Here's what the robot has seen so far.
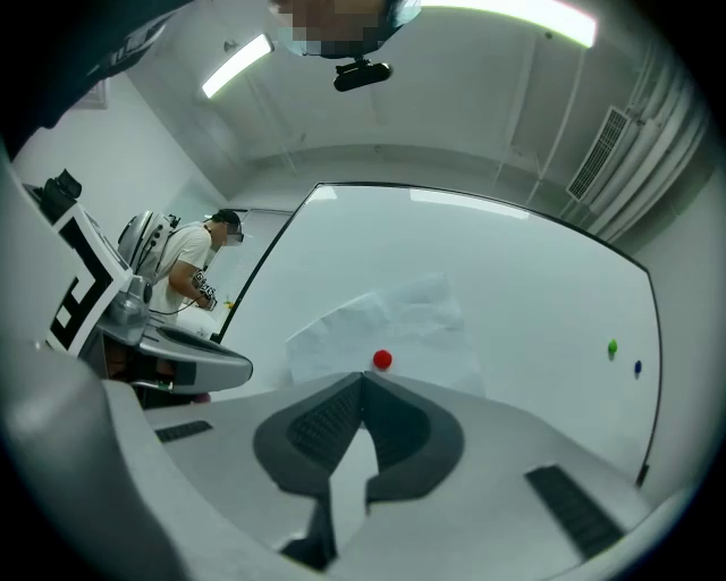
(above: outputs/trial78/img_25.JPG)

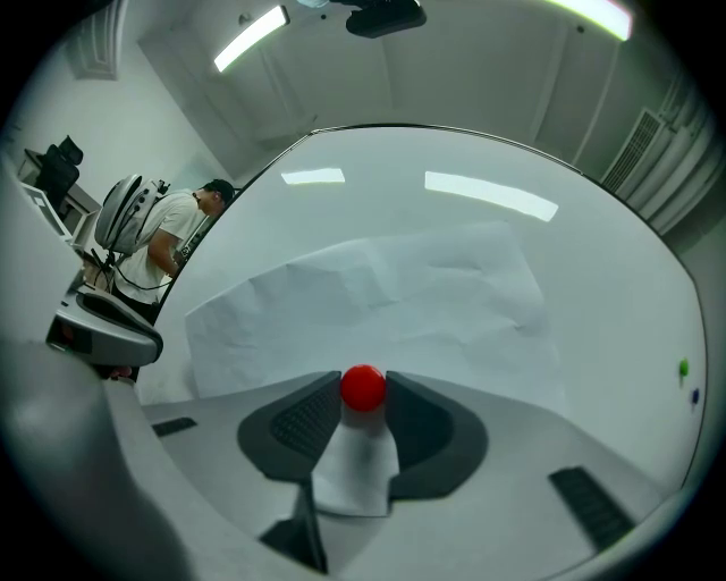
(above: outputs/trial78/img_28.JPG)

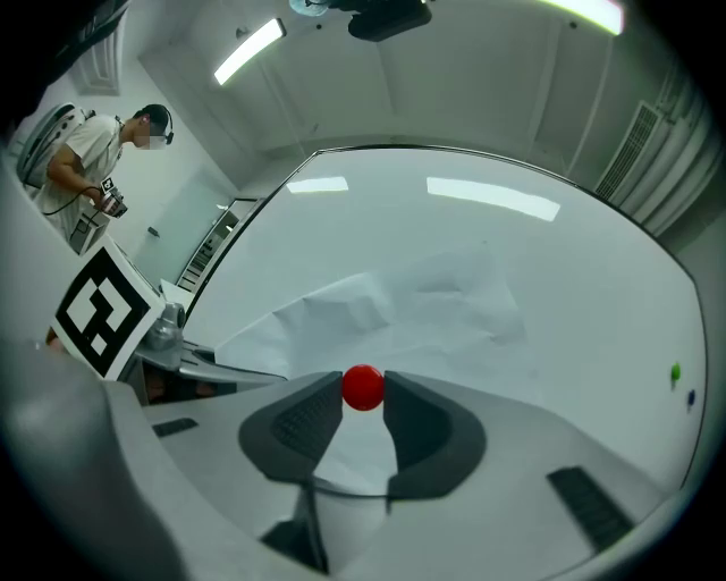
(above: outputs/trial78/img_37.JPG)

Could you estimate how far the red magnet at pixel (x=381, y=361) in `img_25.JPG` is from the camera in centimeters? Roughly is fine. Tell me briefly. 25 cm, roughly.
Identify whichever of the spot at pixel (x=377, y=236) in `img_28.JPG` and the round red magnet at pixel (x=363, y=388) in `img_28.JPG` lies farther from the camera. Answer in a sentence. The spot at pixel (x=377, y=236) in `img_28.JPG` lies farther out.
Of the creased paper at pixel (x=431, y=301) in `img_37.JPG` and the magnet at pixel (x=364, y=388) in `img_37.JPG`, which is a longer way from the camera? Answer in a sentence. The farther one is the creased paper.
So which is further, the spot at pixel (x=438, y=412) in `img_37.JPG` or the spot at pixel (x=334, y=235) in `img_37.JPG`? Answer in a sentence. The spot at pixel (x=334, y=235) in `img_37.JPG`, it's more distant.
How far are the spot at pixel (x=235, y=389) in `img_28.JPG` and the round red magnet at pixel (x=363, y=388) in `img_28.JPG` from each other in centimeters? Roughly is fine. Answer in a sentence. I get 13 cm.
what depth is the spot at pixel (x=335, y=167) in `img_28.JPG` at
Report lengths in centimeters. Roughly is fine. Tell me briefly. Maybe 24 cm.
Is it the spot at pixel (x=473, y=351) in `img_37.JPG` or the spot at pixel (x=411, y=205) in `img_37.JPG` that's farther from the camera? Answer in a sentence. The spot at pixel (x=411, y=205) in `img_37.JPG`, it's more distant.
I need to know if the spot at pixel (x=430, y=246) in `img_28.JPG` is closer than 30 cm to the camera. yes
